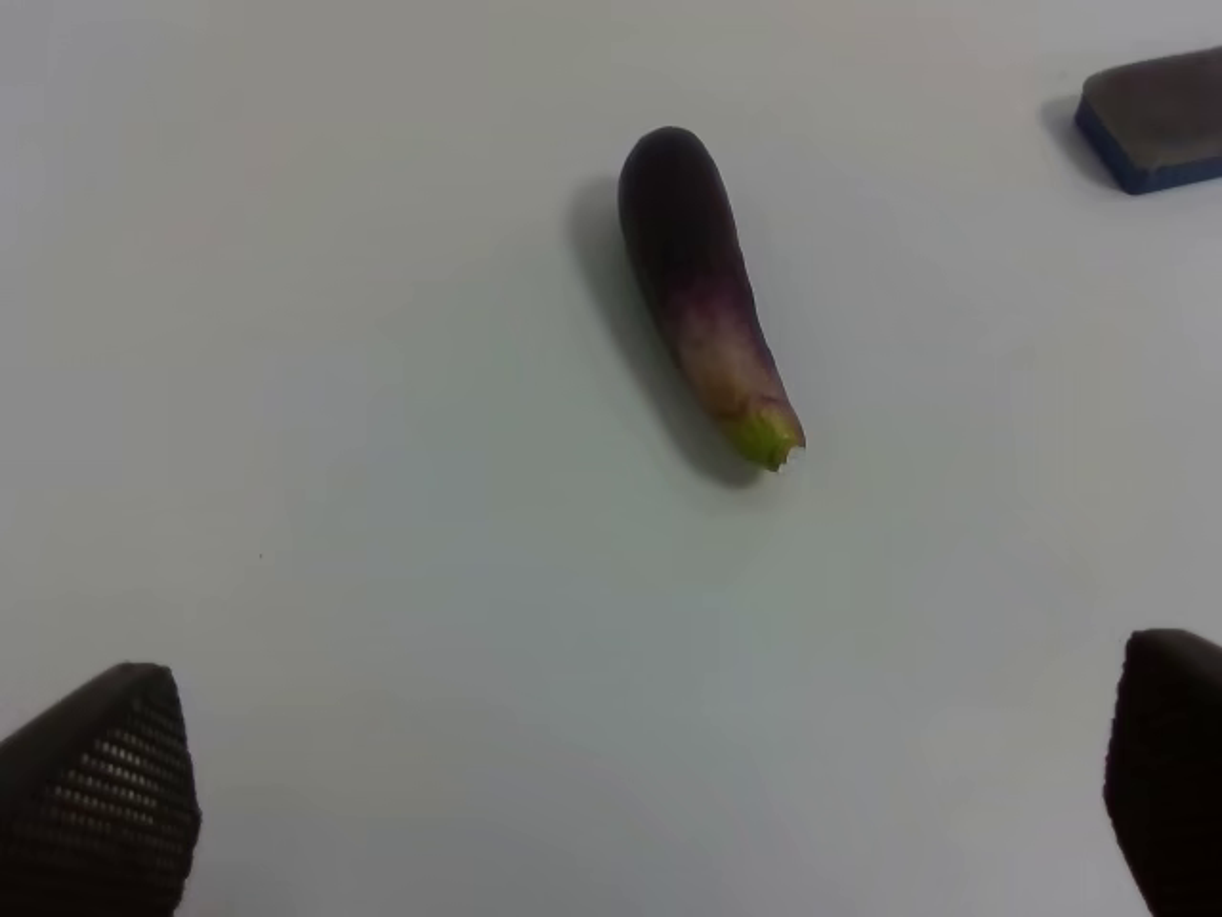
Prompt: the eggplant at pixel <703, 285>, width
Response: 4 centimetres.

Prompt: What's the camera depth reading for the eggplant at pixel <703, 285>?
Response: 42 centimetres.

